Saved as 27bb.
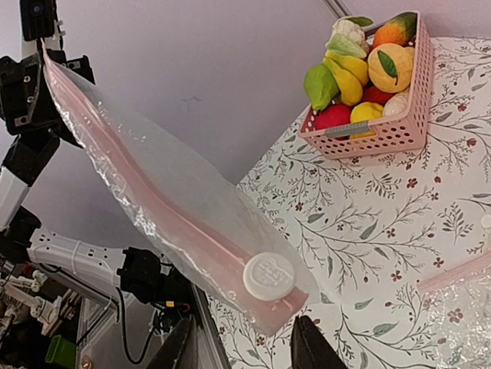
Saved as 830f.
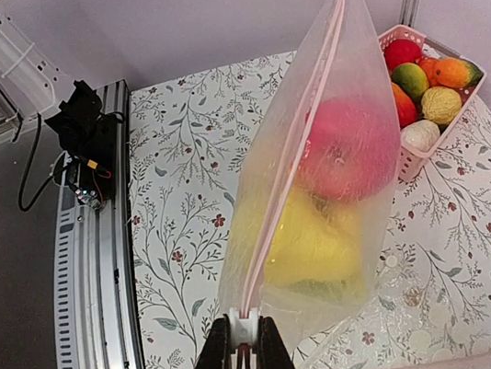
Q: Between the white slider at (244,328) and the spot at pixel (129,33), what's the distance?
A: 0.643 meters
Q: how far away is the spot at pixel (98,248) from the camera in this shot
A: 0.434 meters
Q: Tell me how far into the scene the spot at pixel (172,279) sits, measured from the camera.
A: 0.401 meters
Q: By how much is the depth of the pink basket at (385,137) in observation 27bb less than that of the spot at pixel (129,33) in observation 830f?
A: 0.138 meters
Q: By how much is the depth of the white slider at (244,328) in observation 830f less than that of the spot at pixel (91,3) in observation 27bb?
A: 0.454 meters
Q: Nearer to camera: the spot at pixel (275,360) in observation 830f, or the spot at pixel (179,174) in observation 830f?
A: the spot at pixel (275,360) in observation 830f
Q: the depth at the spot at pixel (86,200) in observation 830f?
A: 0.463 meters
